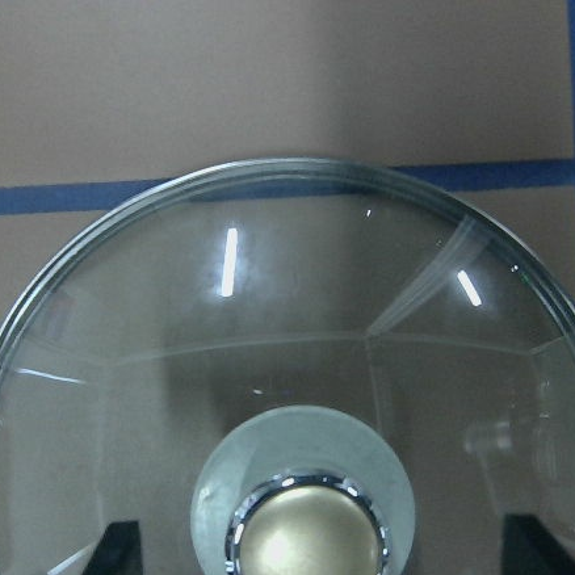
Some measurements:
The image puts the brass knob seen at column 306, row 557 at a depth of sixteen centimetres.
